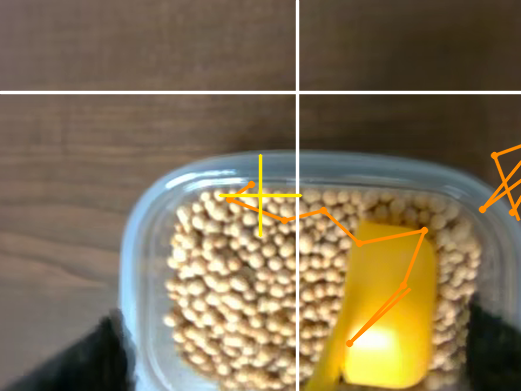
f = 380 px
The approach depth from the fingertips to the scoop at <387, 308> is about 1.7 inches.
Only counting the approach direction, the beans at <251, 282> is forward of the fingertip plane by 2.6 inches.
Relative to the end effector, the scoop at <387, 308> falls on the right.
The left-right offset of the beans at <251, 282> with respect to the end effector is 0.5 inches left.
